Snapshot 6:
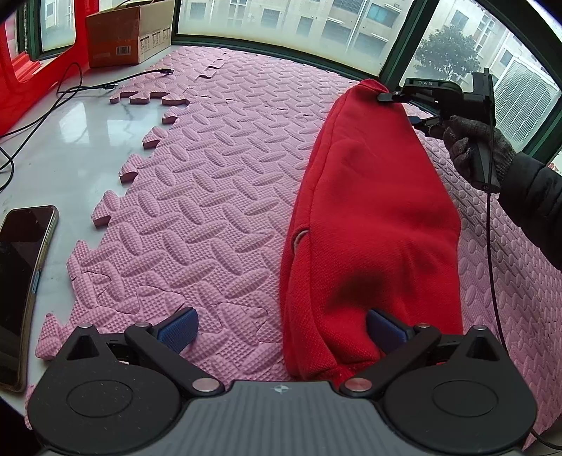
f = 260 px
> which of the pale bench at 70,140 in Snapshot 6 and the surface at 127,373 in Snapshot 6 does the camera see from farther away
pale bench at 70,140 in Snapshot 6
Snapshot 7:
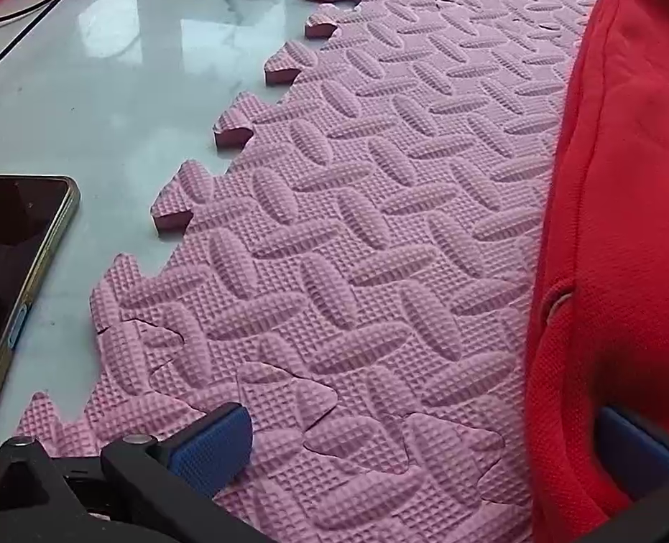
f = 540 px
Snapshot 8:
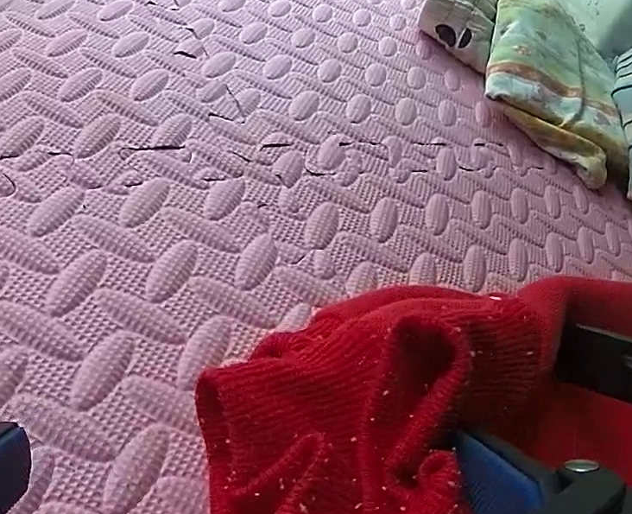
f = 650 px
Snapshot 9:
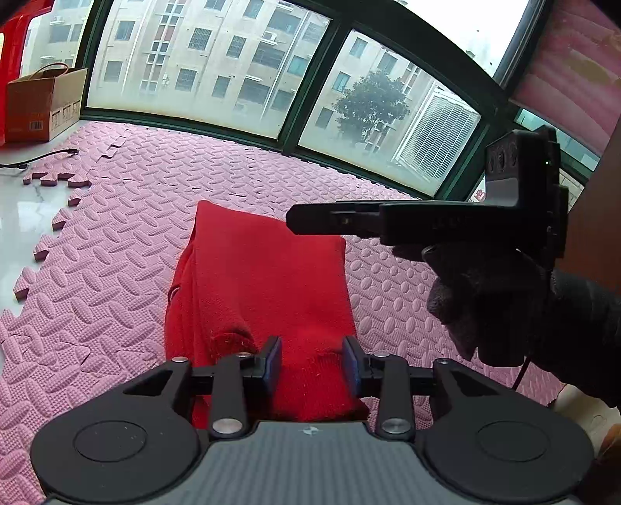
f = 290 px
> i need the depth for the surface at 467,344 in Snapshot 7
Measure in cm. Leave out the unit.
18.0
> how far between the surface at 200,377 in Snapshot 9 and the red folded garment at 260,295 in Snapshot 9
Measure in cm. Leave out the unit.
8.8
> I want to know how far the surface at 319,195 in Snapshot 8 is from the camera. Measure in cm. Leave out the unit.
30.9
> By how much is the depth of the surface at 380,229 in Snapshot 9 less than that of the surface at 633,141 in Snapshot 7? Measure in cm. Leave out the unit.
7.3
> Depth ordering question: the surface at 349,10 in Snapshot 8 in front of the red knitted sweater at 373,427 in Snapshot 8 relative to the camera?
No
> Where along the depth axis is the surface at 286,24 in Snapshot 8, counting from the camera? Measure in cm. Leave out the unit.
41.4
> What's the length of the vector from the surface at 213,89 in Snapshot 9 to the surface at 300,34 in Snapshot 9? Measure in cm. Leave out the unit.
25.9
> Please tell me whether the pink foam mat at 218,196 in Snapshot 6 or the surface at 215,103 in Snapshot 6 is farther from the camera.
surface at 215,103 in Snapshot 6
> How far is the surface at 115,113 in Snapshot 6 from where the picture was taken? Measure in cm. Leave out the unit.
27.7
